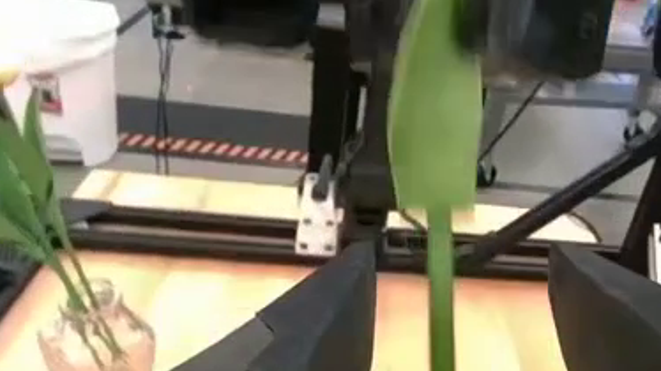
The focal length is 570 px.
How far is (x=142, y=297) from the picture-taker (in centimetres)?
66.9

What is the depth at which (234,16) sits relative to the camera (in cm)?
19.6

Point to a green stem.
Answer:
(439, 318)

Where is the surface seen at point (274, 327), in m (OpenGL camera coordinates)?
(-0.007, -0.018, -0.074)

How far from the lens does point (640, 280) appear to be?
8.1cm

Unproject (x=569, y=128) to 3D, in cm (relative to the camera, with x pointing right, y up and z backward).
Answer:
(140.2, 33.7, -320.1)

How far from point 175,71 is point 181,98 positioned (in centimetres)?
40.4

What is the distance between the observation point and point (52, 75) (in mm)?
2396

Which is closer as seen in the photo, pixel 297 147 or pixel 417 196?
pixel 417 196

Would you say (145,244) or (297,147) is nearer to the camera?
(145,244)

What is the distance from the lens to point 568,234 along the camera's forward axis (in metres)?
0.82

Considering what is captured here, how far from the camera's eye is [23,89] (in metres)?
2.44

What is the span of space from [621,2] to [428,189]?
94mm

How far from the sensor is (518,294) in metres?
0.71

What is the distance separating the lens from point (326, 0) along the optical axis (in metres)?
0.19

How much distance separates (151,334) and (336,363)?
472 mm

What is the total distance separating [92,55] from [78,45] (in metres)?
0.07
